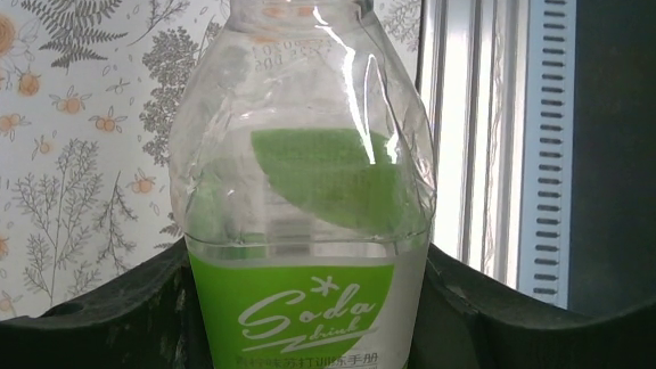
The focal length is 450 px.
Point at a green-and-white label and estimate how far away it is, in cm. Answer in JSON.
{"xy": [311, 334], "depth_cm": 9.3}
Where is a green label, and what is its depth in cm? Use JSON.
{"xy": [272, 318], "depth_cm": 9.1}
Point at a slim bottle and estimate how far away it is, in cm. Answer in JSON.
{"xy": [303, 181], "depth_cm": 8.0}
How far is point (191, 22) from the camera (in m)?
0.386
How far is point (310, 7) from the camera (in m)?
0.077
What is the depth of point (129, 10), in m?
0.388
